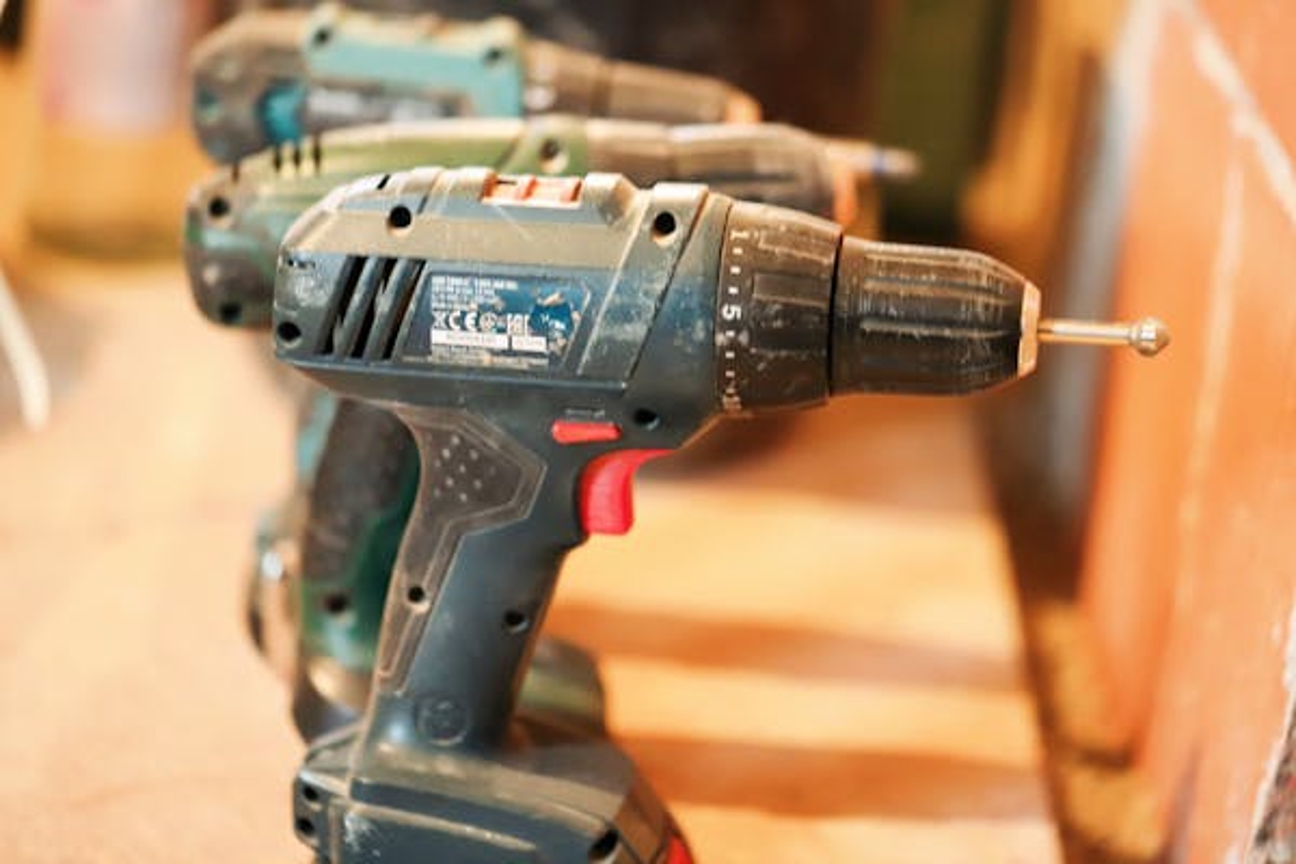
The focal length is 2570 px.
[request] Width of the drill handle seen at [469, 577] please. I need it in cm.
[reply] 4cm
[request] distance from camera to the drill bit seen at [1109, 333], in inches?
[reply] 25in
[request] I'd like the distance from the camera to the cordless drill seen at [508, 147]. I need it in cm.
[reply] 73cm
